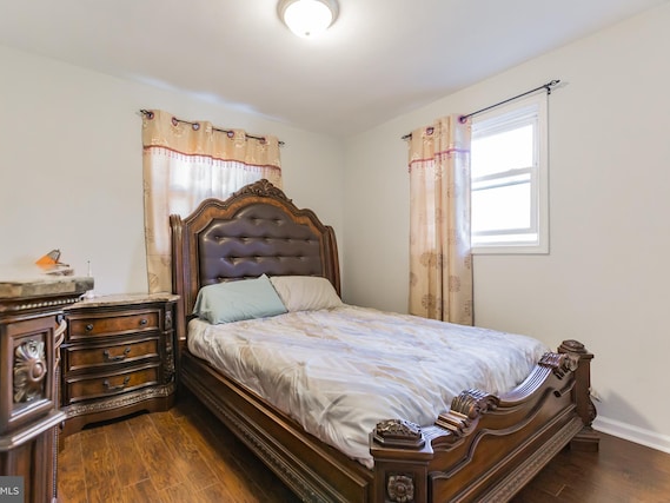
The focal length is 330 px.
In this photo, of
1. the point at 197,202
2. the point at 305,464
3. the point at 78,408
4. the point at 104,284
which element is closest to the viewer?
the point at 305,464

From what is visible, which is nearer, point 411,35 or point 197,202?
point 411,35

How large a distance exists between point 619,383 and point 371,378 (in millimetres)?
1833

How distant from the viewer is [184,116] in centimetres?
287

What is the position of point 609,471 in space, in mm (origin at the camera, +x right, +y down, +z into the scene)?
(1381, 1114, 1759)

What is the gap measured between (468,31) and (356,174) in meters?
1.93

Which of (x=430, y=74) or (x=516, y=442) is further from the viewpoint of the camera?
(x=430, y=74)

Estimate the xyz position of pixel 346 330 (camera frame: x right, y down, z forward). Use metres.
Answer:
(0.07, 0.52, 2.19)

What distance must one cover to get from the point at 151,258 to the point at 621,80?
3.45 meters

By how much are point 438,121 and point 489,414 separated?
2405 millimetres

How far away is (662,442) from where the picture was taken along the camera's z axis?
1.98 meters

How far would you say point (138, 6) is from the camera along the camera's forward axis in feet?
5.96

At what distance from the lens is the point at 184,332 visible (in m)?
2.53

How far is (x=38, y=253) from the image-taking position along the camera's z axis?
2.21m

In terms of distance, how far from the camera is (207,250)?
278 cm

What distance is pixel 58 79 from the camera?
232 cm

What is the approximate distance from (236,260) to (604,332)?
8.93 feet

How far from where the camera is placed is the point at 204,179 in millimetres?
2962

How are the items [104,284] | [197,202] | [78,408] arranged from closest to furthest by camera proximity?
[78,408] → [104,284] → [197,202]

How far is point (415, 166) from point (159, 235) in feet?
7.60

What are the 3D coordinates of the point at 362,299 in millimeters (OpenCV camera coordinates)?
(298, 550, 3821)

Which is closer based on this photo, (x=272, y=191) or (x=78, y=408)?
(x=78, y=408)

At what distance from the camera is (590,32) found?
220 cm
